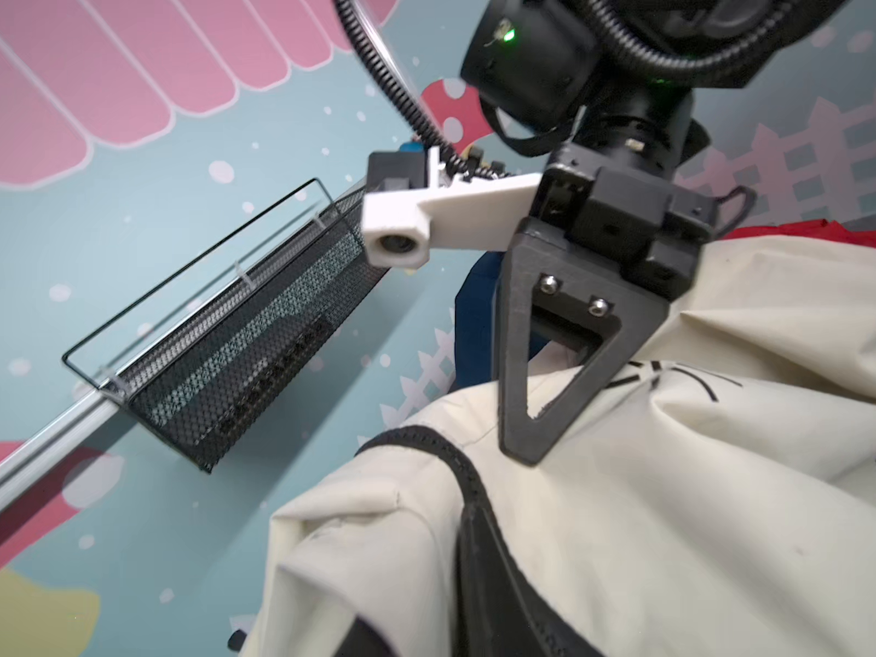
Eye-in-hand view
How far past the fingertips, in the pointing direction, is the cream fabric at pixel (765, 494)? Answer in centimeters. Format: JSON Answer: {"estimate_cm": 1.0}
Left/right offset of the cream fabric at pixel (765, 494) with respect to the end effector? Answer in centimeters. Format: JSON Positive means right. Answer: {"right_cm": 9.3}
